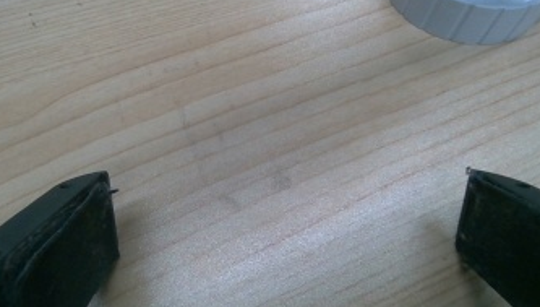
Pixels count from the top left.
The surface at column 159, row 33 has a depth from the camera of 0.13 m.
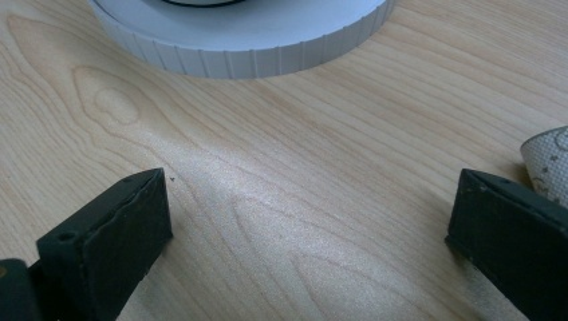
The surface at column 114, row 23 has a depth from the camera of 0.12 m.
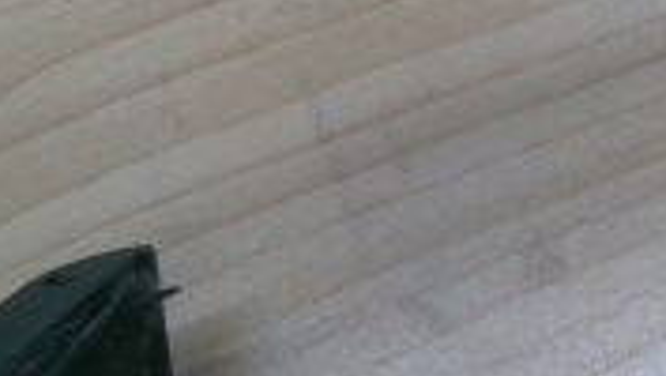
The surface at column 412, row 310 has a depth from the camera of 0.10 m.
